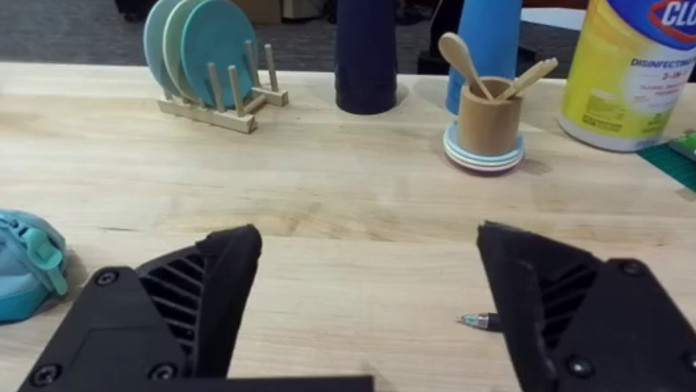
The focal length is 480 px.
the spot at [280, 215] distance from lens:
16.9 inches.
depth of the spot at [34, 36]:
119.2 inches.
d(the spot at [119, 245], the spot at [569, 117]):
17.9 inches.
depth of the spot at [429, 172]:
18.5 inches.
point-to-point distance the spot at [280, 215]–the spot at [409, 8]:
122.6 inches.
